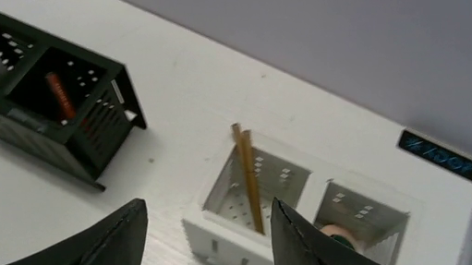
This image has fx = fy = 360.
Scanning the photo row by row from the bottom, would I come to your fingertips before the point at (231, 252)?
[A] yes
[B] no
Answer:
B
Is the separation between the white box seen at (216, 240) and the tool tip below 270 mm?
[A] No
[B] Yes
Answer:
B
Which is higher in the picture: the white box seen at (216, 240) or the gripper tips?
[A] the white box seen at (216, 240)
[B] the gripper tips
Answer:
B
